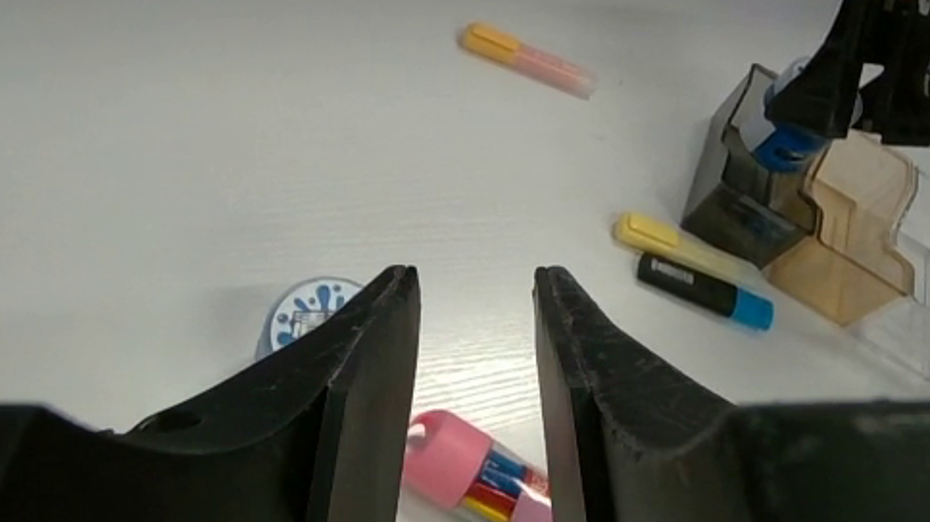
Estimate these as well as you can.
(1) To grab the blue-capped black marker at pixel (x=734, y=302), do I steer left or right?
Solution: right
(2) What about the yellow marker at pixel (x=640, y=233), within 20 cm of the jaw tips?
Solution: no
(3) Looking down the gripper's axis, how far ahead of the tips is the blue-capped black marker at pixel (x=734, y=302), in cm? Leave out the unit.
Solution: 19.7
